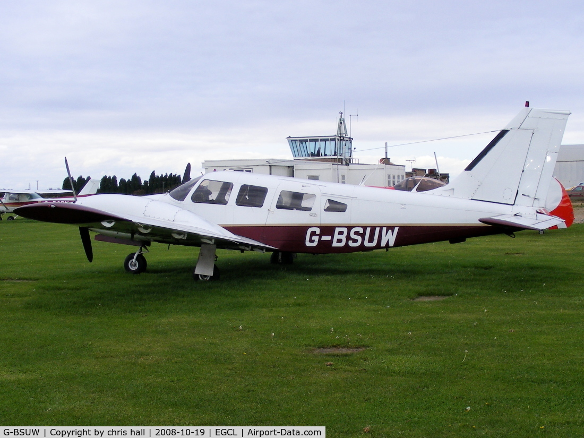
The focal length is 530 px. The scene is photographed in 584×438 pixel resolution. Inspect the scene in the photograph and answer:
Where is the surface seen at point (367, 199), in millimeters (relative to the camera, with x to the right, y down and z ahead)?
(1684, -429, 11938)

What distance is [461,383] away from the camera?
5.63 metres

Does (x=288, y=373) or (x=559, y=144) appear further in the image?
(x=559, y=144)

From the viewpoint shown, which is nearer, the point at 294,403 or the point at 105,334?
the point at 294,403

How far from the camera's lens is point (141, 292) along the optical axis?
10.8 meters

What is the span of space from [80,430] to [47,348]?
2.79 m

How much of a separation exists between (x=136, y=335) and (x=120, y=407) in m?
2.71

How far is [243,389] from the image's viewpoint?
5559 mm

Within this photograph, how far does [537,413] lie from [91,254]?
387 inches

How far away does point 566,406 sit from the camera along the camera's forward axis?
197 inches

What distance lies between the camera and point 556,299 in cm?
953

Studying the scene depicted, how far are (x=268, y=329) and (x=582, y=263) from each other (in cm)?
948

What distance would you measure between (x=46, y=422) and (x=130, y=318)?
3.99 metres

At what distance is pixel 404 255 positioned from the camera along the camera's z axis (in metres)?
15.8

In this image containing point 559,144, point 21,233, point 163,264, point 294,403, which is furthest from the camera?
point 21,233

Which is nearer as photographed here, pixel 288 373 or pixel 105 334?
pixel 288 373

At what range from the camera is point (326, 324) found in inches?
321

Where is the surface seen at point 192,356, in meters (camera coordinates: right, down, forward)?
(-1.25, 1.73, 6.70)

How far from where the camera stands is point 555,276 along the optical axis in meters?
11.6

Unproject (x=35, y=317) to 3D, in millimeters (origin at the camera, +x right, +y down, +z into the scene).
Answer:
(-4226, 1626, 8766)

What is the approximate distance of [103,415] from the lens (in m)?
4.92

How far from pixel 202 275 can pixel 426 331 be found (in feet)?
19.0

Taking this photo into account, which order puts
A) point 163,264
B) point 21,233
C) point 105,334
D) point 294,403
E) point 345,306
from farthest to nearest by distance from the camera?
point 21,233 → point 163,264 → point 345,306 → point 105,334 → point 294,403
